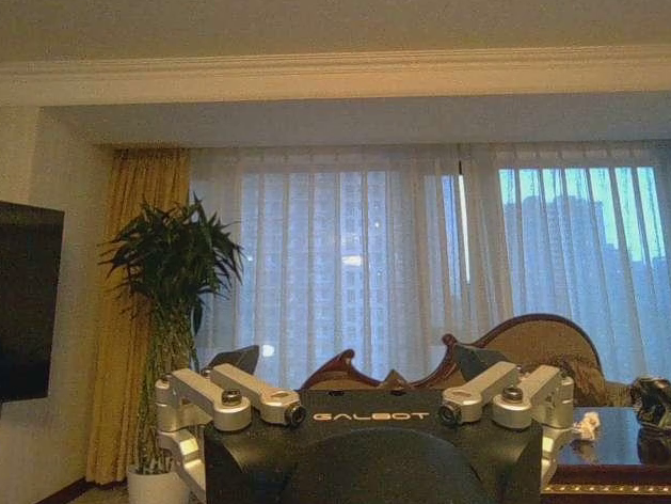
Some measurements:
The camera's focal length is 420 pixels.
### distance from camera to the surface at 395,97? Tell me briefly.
Depth: 230 centimeters.

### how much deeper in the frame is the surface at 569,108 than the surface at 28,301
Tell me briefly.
by 38 centimeters

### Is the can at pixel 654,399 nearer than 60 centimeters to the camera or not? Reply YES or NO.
NO.

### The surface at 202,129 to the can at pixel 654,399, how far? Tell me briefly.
roughly 261 centimeters

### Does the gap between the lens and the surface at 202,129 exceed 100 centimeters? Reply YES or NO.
YES.

